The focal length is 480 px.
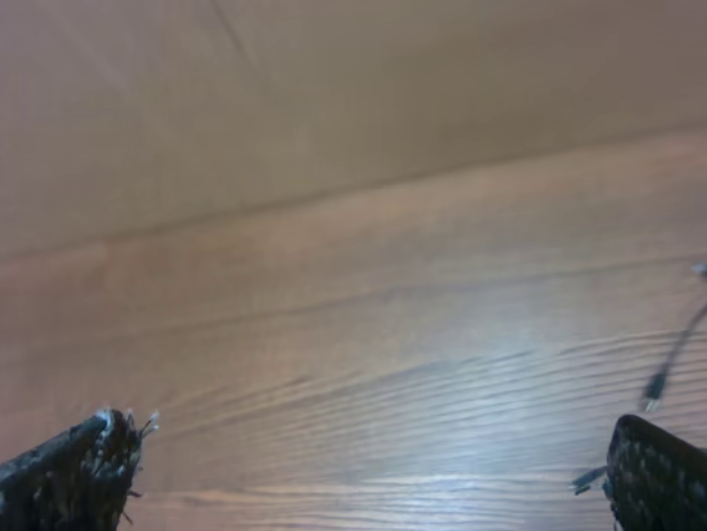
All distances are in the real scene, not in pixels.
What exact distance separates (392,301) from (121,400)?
38.8 cm

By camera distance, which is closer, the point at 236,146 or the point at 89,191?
the point at 236,146

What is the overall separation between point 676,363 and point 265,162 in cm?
53.1

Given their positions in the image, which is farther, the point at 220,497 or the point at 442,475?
the point at 220,497

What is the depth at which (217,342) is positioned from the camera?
64.8cm

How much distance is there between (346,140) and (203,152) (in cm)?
18.1

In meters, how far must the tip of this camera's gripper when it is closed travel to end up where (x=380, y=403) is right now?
0.473

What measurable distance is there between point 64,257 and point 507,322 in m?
0.702

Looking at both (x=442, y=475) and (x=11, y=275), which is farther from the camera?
(x=11, y=275)

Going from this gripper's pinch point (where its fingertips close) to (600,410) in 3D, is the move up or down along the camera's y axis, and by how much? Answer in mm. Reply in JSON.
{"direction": "down", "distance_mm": 116}

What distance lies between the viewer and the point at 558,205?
58.4cm

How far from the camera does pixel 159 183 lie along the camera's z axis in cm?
66.3

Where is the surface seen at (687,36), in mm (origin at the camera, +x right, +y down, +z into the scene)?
(339, -233, 461)

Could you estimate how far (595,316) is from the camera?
51.8 centimetres

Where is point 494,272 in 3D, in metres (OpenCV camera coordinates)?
(0.172, 0.008, 0.574)

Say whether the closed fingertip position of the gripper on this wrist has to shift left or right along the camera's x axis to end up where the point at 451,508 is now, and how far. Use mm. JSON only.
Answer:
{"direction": "right", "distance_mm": 97}

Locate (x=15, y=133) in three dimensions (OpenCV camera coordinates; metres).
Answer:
(-0.391, -0.153, 0.569)

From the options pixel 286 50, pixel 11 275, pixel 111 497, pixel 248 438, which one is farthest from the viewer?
pixel 11 275

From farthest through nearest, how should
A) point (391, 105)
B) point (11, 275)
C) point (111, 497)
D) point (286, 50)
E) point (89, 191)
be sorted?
point (11, 275) → point (89, 191) → point (391, 105) → point (286, 50) → point (111, 497)

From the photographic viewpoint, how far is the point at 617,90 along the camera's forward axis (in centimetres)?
52.7

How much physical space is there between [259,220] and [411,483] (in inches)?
16.26

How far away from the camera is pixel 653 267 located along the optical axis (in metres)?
0.520

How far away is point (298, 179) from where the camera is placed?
0.664 metres

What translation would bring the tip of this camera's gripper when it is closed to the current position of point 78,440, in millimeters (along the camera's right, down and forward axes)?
(-50, -6, -14)

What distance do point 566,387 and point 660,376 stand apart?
0.309 ft

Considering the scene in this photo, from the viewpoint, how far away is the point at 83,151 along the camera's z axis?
601 mm

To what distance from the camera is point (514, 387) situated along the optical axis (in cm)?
51.4
